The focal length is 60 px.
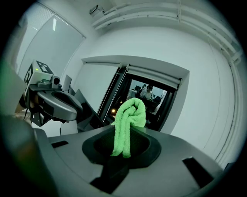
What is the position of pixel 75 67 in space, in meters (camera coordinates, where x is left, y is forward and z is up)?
(1.308, 1.212, 0.817)

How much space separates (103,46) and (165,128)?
5.401 feet

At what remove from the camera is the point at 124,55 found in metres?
0.636

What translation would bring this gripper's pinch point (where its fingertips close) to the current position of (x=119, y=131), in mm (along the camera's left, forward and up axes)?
(0, -21, -1)

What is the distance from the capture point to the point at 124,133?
86mm

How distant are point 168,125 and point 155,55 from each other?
0.713 m

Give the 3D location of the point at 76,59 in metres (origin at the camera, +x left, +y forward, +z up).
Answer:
(1.262, 1.144, 1.026)

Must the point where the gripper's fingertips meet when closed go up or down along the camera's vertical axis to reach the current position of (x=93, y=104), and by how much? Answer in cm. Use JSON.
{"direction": "down", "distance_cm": 5.7}

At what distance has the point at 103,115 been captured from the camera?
0.883 m

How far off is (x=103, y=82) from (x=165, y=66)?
0.865 metres

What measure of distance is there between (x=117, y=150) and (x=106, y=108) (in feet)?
2.758

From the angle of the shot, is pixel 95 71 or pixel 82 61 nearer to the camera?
pixel 95 71

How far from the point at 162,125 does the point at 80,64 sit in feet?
7.221

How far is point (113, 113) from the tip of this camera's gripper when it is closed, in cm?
89.1

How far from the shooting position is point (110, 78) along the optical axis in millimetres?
850

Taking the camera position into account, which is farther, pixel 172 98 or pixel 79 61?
pixel 79 61

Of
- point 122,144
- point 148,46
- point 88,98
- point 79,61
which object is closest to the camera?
point 122,144

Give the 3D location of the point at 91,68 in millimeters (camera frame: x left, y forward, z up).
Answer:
(709, 1123, 642)

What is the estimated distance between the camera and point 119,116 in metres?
0.091

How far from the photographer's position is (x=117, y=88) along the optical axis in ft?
2.849

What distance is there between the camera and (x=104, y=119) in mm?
876

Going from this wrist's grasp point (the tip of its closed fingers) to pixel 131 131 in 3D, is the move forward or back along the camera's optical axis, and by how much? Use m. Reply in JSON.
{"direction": "back", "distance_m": 0.019}

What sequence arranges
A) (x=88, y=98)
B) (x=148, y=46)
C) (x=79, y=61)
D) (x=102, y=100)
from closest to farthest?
(x=148, y=46) < (x=102, y=100) < (x=88, y=98) < (x=79, y=61)

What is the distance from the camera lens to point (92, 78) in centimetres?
102.6

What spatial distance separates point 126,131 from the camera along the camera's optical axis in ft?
0.286

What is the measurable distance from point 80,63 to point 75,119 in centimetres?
191.0

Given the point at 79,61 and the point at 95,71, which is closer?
the point at 95,71
